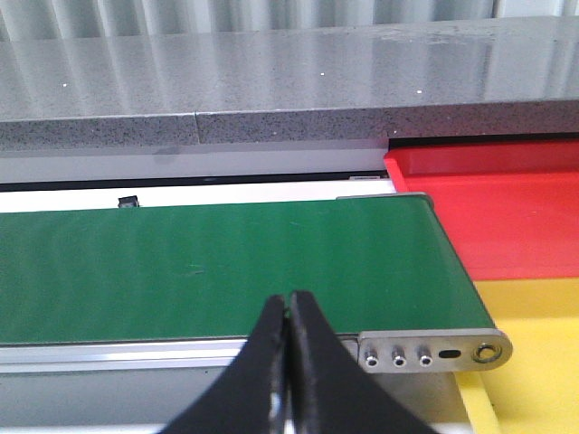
With 12 o'clock as straight ahead, which is closer to the direction of the green conveyor belt near 169,271 for a viewer in front of the camera looking back at it: 9 o'clock or 3 o'clock?
Options: 3 o'clock | 9 o'clock

3 o'clock

In a left-to-right mirrored copy of this picture, which half holds the part of the yellow tray near 529,395: right or left?
Options: left | right

left

In standard image coordinates, is the x value of the green conveyor belt near 169,271 greater than half the image width?
Options: no | yes

no

